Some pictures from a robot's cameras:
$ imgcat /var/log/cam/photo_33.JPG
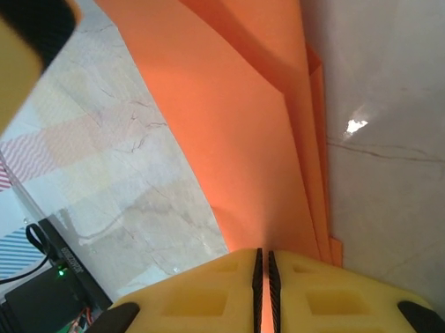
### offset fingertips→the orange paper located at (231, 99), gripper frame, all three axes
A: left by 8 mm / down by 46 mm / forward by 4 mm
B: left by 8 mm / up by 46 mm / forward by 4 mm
B

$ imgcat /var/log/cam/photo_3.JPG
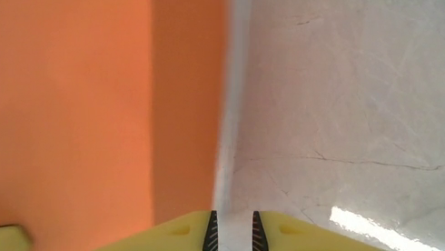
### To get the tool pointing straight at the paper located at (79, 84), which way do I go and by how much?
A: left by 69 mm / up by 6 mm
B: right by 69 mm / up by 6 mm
A

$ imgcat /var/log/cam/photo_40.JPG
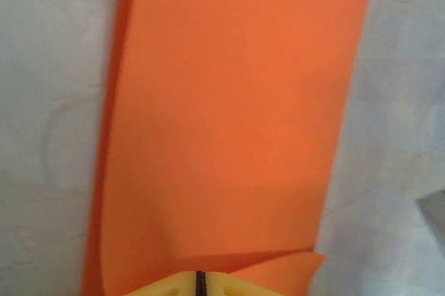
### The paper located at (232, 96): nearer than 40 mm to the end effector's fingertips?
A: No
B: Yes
A

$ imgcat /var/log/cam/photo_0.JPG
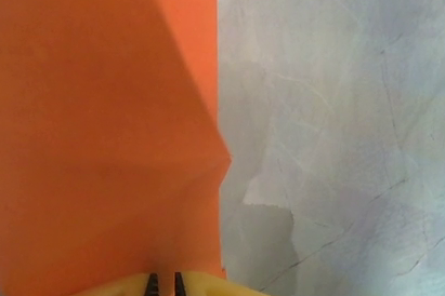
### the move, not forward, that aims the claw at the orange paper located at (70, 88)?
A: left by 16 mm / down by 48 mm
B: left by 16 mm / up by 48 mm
B

